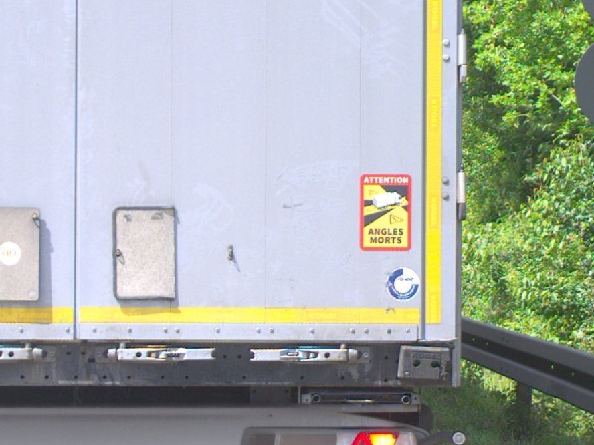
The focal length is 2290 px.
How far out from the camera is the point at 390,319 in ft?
24.6

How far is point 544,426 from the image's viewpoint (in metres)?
14.9

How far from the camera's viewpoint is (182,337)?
24.4 feet

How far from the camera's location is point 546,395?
49.1 ft

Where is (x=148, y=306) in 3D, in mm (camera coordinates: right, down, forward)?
(-502, 282, 7717)

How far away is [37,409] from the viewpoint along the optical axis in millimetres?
11655

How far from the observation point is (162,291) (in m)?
7.76

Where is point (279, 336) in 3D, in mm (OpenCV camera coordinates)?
(-58, 368, 7452)

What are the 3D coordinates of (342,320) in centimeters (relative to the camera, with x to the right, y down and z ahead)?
(15, 32, 750)

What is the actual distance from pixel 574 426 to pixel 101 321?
796cm

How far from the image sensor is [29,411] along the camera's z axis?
11.1m

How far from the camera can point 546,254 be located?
28.5 meters

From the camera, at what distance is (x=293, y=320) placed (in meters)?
7.47
